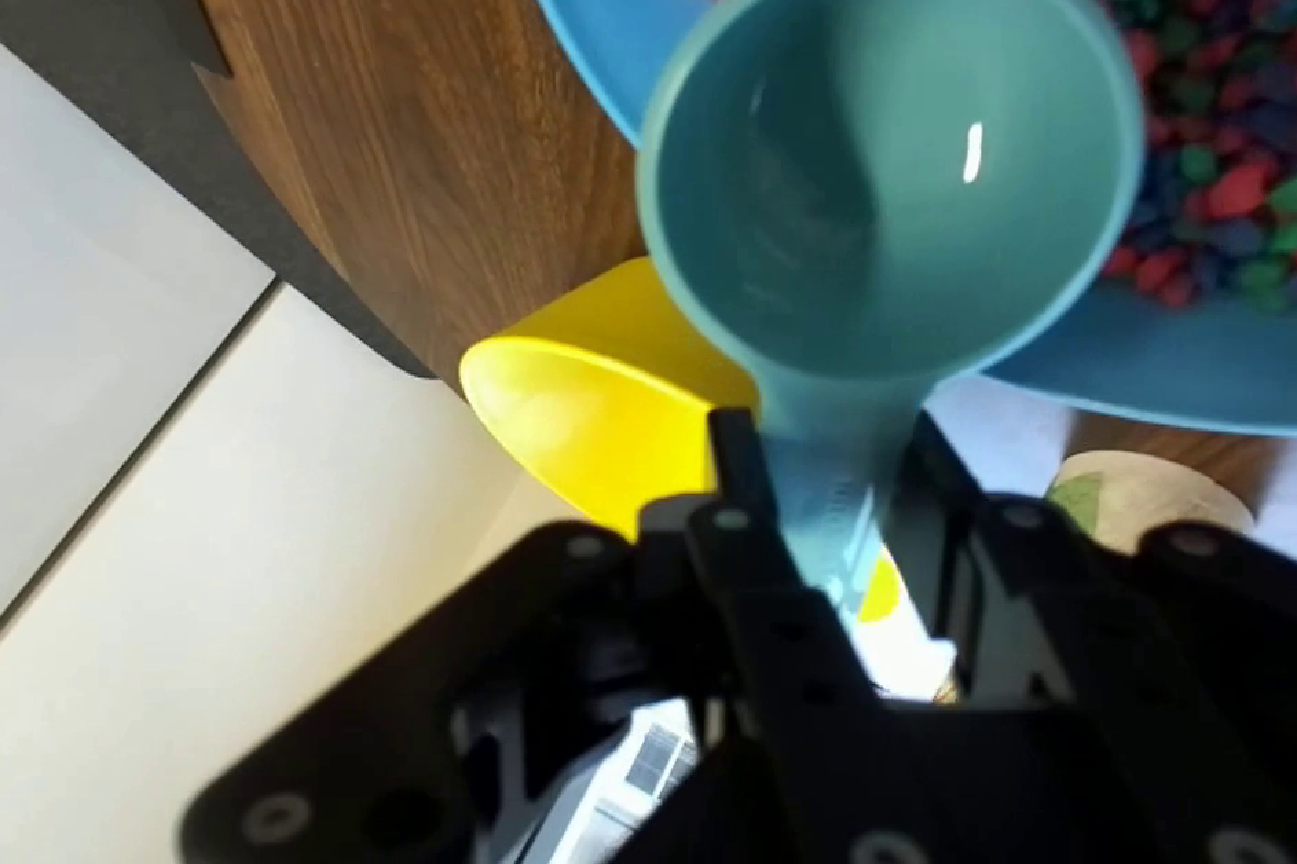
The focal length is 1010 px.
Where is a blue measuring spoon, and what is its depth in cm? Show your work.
Pixel: (889, 147)
Edges: (660, 83), (1023, 345)
Size in pixels = √((1023 − 660)² + (345 − 83)²) = 448 px
Actual size ≈ 5.9 cm
Distance from the camera = focal length × actual size / size in pixels = 1010 × 5.9 / 448 = 13.3 cm
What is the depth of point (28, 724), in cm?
160.1
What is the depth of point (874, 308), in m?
0.15
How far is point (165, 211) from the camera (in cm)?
172.8
